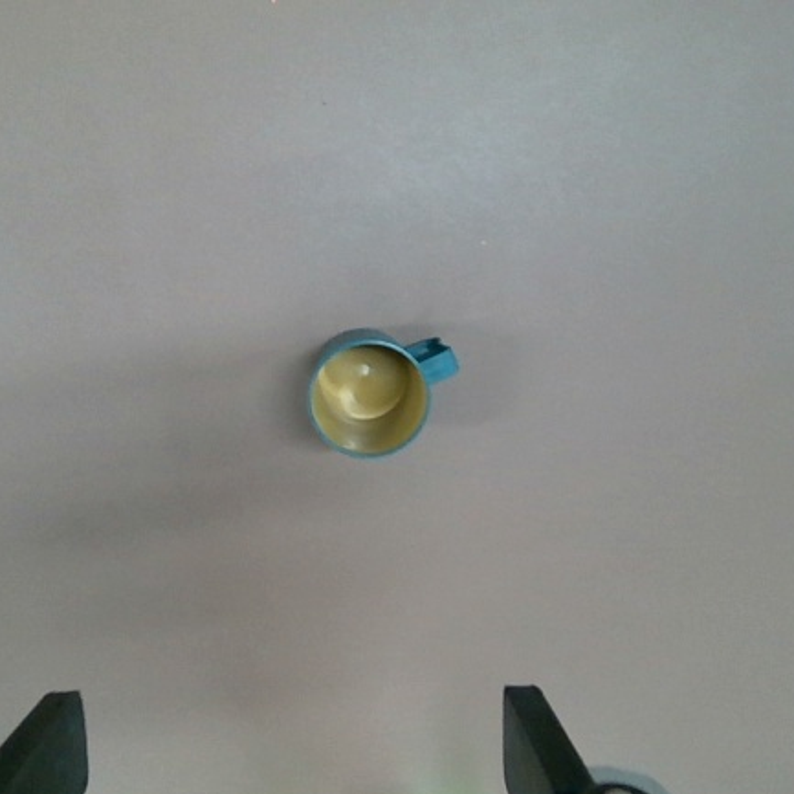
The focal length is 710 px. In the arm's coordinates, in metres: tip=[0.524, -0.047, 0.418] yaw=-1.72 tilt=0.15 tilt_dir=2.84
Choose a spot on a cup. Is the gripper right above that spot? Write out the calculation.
Cup: at (371, 384)
Spot straight below the gripper: (334, 383)
Gap right in the picture ≈ 0.029 m
Gap up in the picture ≈ -0.001 m
Picture right, in the arm's axes = (cos(yaw), sin(yaw)) = (cos(-1.72), sin(-1.72)) = (-0.149, -0.989)
Picture up, in the arm's axes = (-sin(yaw), cos(yaw)) = (0.989, -0.149)
Move = gap right · picture right + gap up · picture up = 0.029 · (-0.149, -0.989) + (-0.001) · (0.989, -0.149) = (-0.005, -0.029) m
Goal = tip + move = (0.524, -0.047) + (-0.005, -0.029) = (0.519, -0.076) m
Distance to move = √((-0.005)² + (-0.029)²) = 0.029 m
Lined up (within 0.02 m)? 0.029 ≥ 0.02, so no
